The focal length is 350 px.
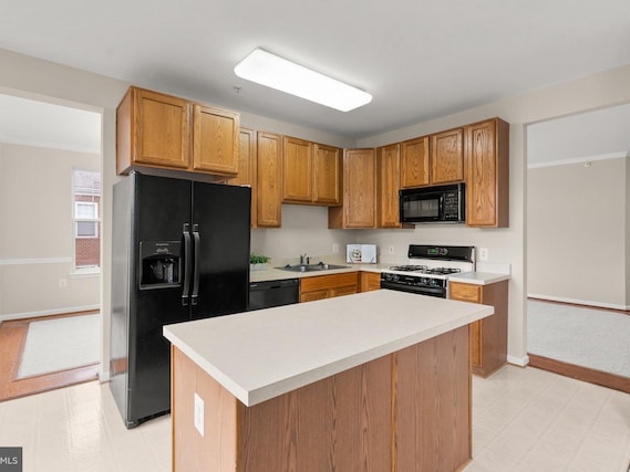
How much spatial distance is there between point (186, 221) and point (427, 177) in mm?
2616

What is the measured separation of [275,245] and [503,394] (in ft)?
8.62

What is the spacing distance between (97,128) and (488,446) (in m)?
5.19

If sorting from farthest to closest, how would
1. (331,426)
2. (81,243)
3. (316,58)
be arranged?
(81,243) > (316,58) > (331,426)

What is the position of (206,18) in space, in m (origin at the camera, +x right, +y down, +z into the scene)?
(-0.68, -1.35, 2.12)

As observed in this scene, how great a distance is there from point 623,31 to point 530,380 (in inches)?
108

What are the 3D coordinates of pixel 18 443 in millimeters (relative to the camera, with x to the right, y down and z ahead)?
(-1823, 1278, 2046)

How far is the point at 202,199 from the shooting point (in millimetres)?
2533

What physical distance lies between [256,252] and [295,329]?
260cm

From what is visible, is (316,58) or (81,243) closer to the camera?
(316,58)

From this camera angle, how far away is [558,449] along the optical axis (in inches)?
85.3

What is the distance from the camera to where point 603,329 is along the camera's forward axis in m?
4.70

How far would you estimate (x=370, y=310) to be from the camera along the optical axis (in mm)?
1786

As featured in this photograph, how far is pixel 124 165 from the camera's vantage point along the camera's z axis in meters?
2.73

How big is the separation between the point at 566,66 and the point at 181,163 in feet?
10.5

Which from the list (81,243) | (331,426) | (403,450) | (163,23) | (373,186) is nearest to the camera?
(331,426)

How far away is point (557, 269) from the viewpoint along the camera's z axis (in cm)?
654

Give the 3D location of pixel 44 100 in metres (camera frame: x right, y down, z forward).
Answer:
(-2.13, -1.07, 2.63)

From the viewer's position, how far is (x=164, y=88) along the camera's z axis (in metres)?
3.13

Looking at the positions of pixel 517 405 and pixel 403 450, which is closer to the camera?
pixel 403 450

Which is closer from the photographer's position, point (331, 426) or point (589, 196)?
point (331, 426)

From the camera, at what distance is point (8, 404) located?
8.16 ft

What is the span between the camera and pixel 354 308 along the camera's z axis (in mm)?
1806
